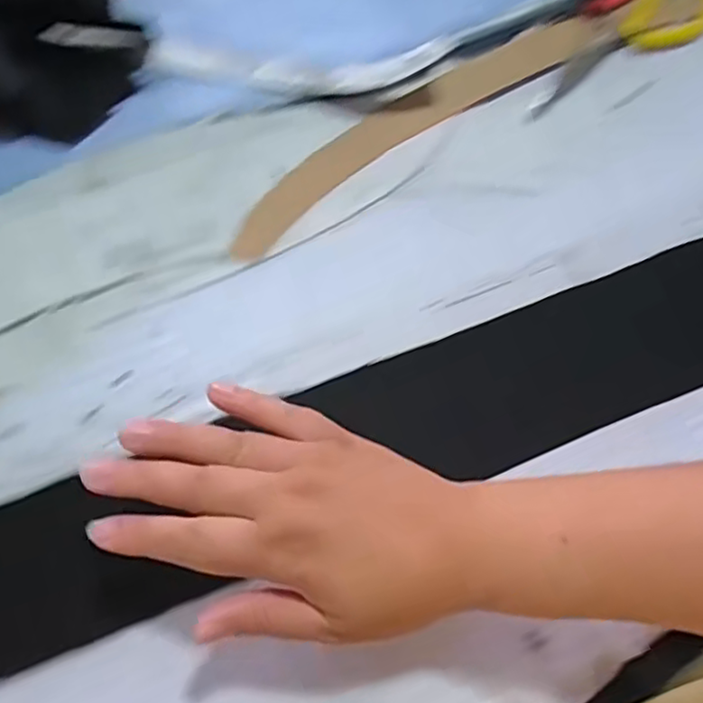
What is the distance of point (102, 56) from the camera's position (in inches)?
15.60

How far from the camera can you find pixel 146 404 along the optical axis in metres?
0.352

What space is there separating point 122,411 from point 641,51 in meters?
0.394

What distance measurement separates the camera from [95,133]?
1.257 ft

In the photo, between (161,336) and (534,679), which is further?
(161,336)

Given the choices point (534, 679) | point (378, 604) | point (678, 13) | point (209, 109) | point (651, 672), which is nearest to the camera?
point (378, 604)

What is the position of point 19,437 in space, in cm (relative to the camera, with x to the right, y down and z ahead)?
(-17.1, 4.4, 34.3)

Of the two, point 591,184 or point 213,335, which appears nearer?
point 213,335

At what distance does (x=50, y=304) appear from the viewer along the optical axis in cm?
36.1

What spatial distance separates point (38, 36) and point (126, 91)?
61mm

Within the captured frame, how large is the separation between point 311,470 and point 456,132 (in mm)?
240

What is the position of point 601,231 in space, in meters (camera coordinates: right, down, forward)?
(0.151, -0.073, 0.398)

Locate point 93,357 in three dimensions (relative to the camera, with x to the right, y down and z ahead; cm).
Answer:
(-13.9, 0.3, 35.9)

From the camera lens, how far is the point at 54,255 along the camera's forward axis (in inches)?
14.37

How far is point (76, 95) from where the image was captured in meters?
0.386

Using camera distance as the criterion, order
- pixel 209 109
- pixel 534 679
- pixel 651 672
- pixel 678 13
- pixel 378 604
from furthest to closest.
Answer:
1. pixel 678 13
2. pixel 209 109
3. pixel 651 672
4. pixel 534 679
5. pixel 378 604

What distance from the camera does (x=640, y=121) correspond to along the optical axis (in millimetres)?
417

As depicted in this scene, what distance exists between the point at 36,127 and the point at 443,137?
236 mm

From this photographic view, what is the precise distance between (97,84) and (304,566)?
30.2 centimetres

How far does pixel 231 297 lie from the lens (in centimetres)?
37.4

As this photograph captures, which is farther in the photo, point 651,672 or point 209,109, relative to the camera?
point 209,109

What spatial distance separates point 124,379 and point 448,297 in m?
0.185

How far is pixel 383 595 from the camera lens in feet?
0.847
